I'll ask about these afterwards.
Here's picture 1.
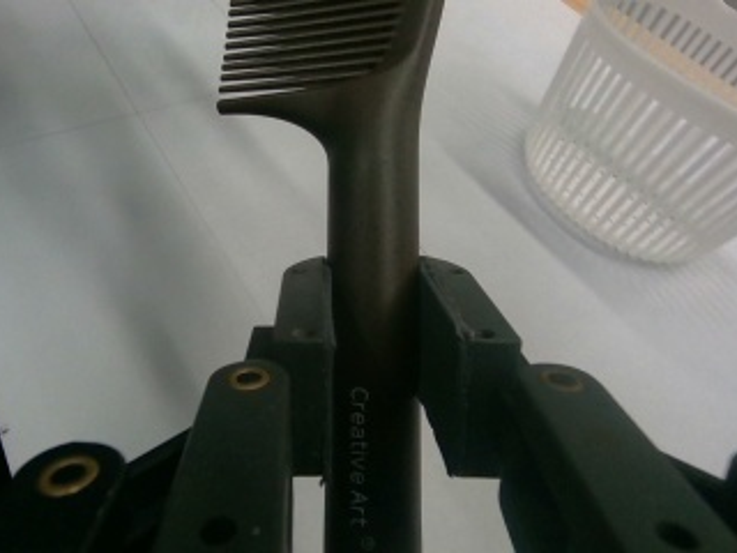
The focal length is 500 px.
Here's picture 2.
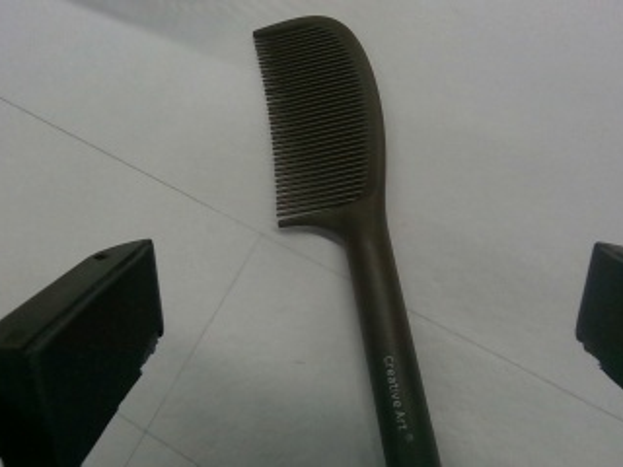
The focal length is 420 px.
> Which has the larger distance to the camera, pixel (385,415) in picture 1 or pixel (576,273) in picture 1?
Pixel (576,273) in picture 1.
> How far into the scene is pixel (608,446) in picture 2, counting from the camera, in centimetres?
15.3 centimetres.
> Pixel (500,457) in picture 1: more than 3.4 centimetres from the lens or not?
Yes.
